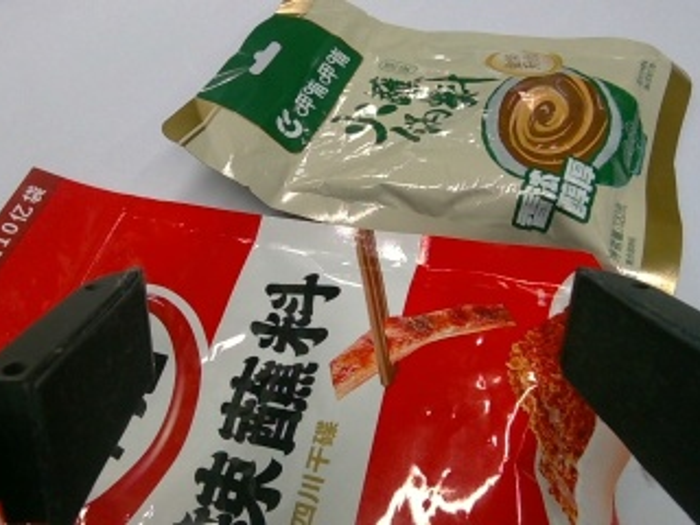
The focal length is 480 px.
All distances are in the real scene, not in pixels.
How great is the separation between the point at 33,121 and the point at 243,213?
0.14 m

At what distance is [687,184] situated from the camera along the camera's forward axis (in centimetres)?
17.5

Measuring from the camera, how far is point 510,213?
0.514ft

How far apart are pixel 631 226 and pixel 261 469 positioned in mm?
131

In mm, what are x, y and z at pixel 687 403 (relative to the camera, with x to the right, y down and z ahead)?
(48, 20, 72)

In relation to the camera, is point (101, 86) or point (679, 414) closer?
point (679, 414)

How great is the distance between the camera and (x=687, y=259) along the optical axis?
0.523ft

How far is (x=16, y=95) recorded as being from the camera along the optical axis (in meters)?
0.24

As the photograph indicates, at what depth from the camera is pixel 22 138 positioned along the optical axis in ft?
0.72

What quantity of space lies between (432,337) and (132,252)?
4.36 inches

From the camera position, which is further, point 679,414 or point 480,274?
point 480,274

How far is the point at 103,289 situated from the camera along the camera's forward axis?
80 millimetres

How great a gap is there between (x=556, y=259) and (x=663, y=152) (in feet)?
0.23

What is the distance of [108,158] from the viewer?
0.21 meters

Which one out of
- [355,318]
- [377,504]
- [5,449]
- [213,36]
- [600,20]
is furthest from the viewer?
[213,36]

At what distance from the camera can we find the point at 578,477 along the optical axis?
0.375 feet

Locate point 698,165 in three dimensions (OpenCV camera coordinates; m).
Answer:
(0.122, -0.034, 0.179)
